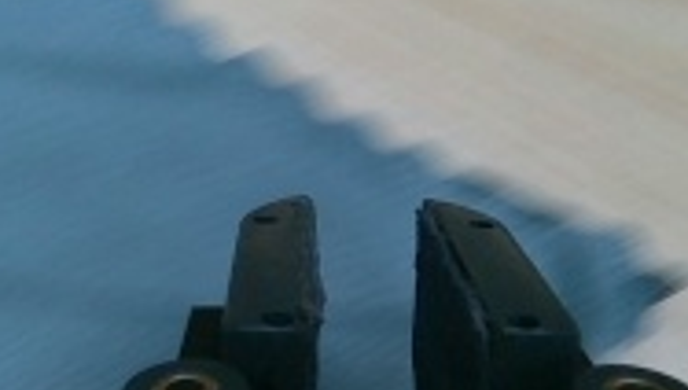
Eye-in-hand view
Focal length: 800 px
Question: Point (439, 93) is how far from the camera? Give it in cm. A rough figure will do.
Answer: 17 centimetres

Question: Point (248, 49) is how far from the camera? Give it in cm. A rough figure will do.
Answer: 17 centimetres

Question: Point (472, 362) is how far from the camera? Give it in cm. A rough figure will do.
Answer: 8 centimetres

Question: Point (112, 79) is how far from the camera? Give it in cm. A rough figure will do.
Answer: 17 centimetres

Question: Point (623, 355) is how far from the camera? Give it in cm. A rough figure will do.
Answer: 15 centimetres

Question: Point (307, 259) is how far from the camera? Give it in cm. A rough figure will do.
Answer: 9 centimetres

